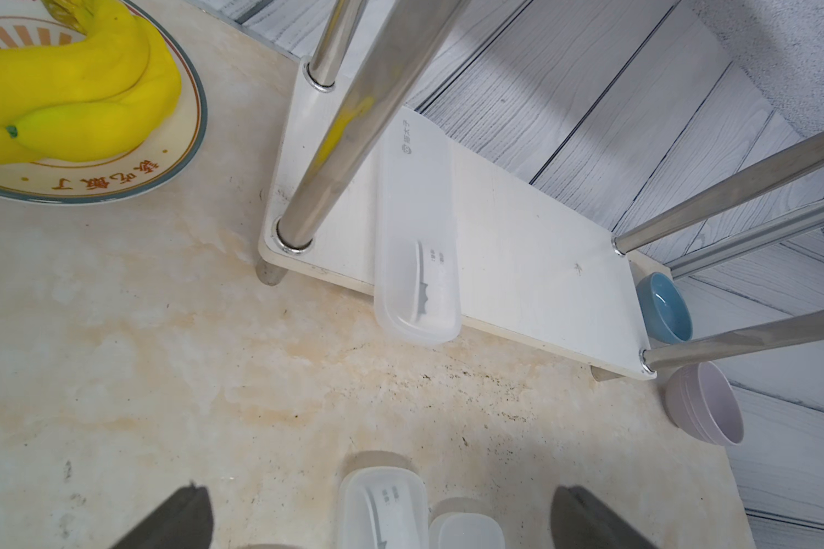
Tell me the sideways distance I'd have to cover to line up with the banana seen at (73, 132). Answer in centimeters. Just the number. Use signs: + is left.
17.8

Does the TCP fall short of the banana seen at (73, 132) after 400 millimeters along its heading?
no

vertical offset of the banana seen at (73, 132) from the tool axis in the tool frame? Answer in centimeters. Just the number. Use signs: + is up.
6.7

